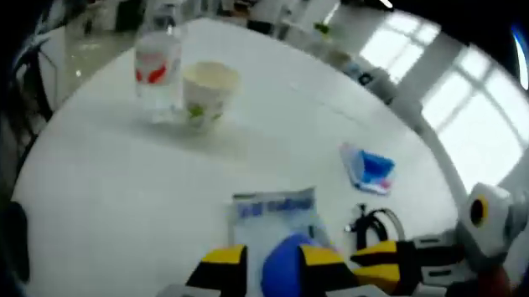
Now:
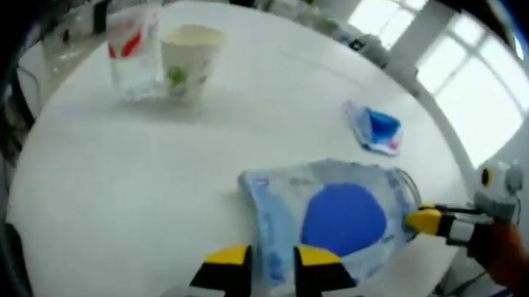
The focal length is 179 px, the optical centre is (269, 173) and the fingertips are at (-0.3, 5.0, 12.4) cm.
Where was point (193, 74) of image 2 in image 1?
[209, 110]
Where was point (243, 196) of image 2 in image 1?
[235, 217]
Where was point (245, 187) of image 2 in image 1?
[237, 209]
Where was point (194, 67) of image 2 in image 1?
[211, 105]
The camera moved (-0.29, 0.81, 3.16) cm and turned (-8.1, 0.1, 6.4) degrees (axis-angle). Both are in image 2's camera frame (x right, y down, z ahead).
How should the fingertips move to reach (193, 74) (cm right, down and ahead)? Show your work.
In image 1: (209, 110)
Lens distortion: too large to triangulate
Depth: about 14.0 cm
Right of the camera: about -7.3 cm
Down from the camera: about -9.5 cm
From the fingertips = (right, down, depth) - fingertips = (-7.3, -9.5, 14.0) - (-0.3, 5.0, 12.4) = (-7.0, -14.5, 1.6) cm
Is that point where the fingertips would close? no
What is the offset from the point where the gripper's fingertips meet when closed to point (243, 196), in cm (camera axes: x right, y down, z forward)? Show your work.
In image 1: (235, 217)
Lens distortion: small
Without the rotation = (235, 217) rotated by (8.1, -0.1, -6.4) degrees = (239, 194)
Shift in x = 239 - 243 = -4 px, too small to triangulate
Depth: about 15.0 cm
Right of the camera = (x - centre x) * depth / focal length = (243 - 269) * 15.0 / 179 = -2.2 cm
Down from the camera = (y - centre y) * depth / focal length = (196 - 173) * 15.0 / 179 = 1.9 cm
From the fingertips = (right, down, depth) - fingertips = (-2.2, 1.9, 15.0) - (-0.3, 5.0, 12.4) = (-1.9, -3.1, 2.6) cm
Is that point where the fingertips would close? no
